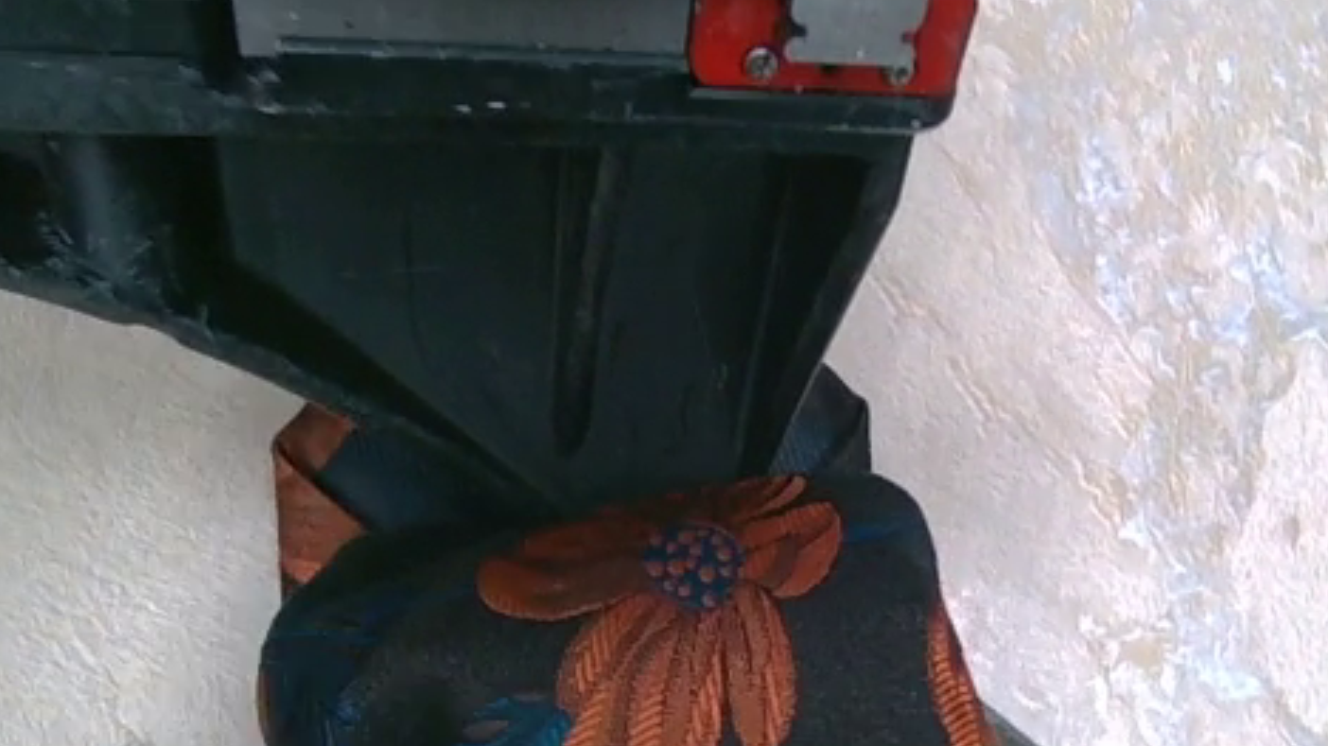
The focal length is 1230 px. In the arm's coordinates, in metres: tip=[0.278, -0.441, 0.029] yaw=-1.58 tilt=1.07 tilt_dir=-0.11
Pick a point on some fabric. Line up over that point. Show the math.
Fabric: pixel (628, 727)
Where the gripper would land: (679, 700)
Offset right in the image: about -0.011 m
Offset up in the image: about -0.005 m
Image right, in the arm's axes = (cos(yaw), sin(yaw)) = (cos(-1.58), sin(-1.58)) = (-0.009, -1.000)
Image up, in the arm's axes = (-sin(yaw), cos(yaw)) = (1.000, -0.009)
Move = offset right * image right + offset up * image up = -0.011 * (-0.009, -1.000) + (-0.005) * (1.000, -0.009) = (-0.005, 0.011) m
Target = tip + move = (0.278, -0.441) + (-0.005, 0.011) = (0.273, -0.430) m
Length of the move = sqrt((-0.005)^2 + 0.011^2) = 0.012 m
Lined up before the move (within 0.02 m)? 0.012 < 0.02, so yes
